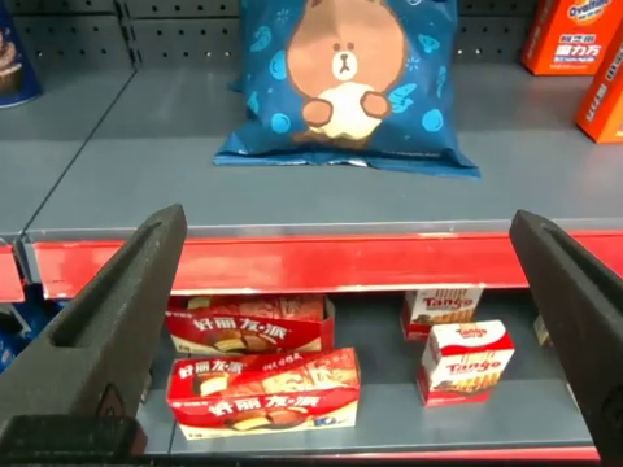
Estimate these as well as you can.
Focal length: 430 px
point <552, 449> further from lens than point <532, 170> Yes.
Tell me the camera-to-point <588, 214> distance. 11.7 in.
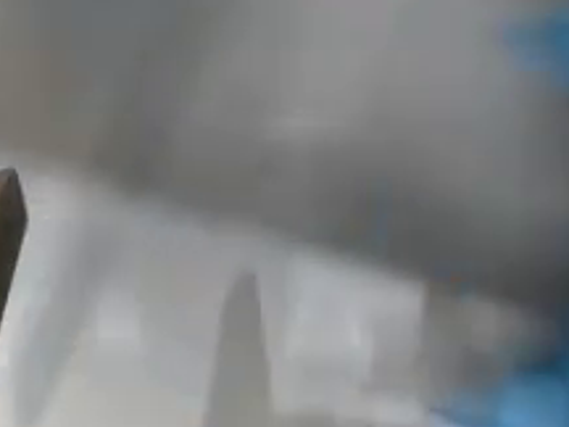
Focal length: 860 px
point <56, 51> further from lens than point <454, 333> Yes.
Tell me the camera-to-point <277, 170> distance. 12.2 in.
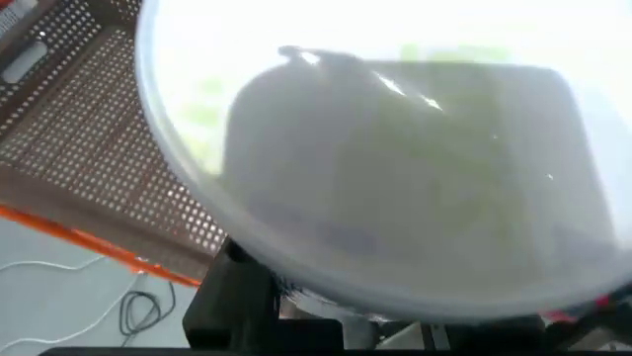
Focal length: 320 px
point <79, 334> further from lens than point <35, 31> Yes.
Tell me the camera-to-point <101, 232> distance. 15.2 in.
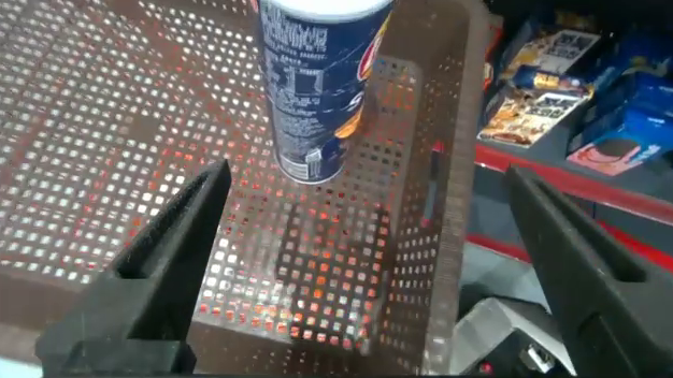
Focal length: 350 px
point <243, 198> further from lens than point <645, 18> No.
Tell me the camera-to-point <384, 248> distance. 12.7 in.
